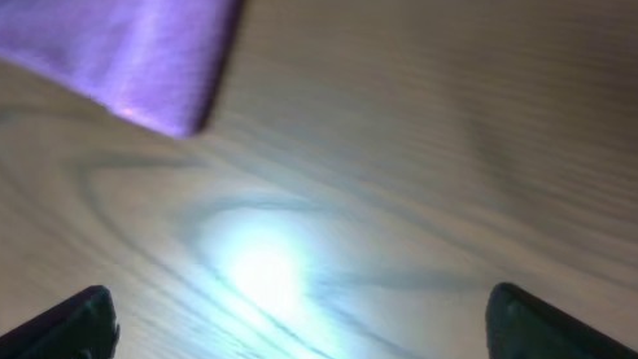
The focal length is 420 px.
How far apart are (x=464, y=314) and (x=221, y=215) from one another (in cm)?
14.5

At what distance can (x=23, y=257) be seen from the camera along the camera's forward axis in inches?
12.12

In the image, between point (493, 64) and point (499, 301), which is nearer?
point (499, 301)

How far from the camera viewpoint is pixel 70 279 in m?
0.29

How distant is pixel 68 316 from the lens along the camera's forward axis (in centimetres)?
7.8

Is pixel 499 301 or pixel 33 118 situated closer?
pixel 499 301

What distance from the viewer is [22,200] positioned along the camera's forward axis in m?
0.31

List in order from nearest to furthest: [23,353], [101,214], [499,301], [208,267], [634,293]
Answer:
[23,353], [499,301], [634,293], [208,267], [101,214]

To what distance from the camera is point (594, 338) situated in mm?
71

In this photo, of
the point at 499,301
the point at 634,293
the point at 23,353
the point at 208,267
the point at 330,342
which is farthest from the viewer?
the point at 208,267

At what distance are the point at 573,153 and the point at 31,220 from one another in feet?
1.16

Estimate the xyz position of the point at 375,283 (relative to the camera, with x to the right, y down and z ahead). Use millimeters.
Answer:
(30, 55, 229)

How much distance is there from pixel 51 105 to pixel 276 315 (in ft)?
0.73

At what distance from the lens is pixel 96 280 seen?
287 mm

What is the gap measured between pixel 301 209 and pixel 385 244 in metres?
0.05

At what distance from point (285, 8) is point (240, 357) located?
8.22 inches

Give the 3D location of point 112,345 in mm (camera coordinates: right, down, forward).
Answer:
(-49, 39, 97)

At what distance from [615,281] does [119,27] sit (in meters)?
0.32

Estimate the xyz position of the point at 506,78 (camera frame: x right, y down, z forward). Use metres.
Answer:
(0.091, -0.049, 0.207)

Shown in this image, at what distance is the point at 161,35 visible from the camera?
264mm

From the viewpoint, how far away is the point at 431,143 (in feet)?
0.72

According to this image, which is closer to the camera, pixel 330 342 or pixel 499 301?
pixel 499 301

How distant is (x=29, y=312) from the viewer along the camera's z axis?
1.009 ft
